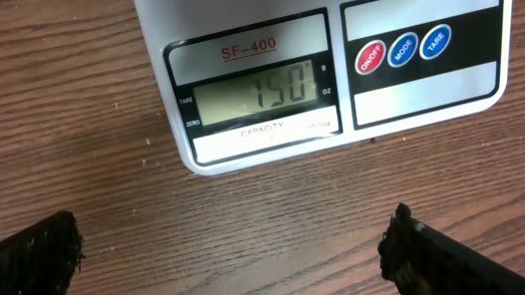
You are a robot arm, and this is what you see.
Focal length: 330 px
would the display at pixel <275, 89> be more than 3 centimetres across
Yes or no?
No

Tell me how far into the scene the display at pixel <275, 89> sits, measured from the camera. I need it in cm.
It's 14.0 centimetres away.

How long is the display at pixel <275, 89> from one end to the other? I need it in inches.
It measures roughly 2.0 inches.

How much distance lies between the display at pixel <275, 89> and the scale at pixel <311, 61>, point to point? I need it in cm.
My estimate is 1.9 centimetres.

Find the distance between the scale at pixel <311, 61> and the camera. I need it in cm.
Maybe 13.7 centimetres.

